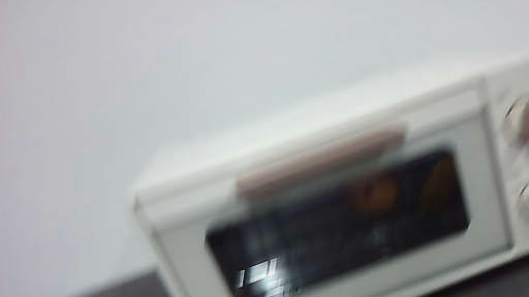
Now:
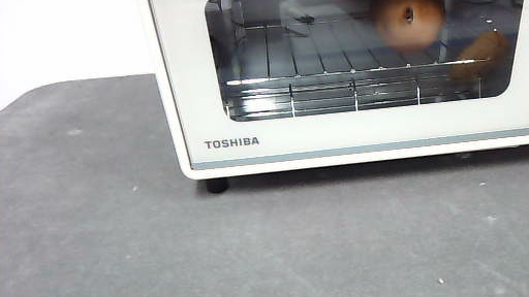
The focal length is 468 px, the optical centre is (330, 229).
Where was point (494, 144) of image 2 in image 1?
[476, 269]
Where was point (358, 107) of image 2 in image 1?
[348, 266]
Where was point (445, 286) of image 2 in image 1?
out of view
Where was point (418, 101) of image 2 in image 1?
[398, 250]
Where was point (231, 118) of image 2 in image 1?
out of view
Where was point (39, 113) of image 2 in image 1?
out of view
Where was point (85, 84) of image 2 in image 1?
[106, 290]
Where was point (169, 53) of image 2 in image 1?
[183, 272]
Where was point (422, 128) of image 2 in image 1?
[408, 272]
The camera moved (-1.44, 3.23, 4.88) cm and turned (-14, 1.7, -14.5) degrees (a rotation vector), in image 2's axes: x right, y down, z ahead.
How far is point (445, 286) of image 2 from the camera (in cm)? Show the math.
Match in image 1: out of view, so can't triangulate
Estimated depth ≈ 29.7 cm
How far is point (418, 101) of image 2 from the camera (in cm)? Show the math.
Match in image 1: (398, 250)
Lens distortion: small
With the camera's turn undone = (398, 250) rotated by (14, -1.7, 14.5) degrees = (392, 151)
Disparity in y = 151 - 101 = 50 px
Pixels from centre = 151 - 229 = -78 px
Depth = (focal length · move down - pixels from centre · move ahead) / disparity = (468 · 3.23 - (-78) · 4.88) / 50 = (1511.64 - (-380.64)) / 50 = 1892.28 / 50 = 37.8 cm
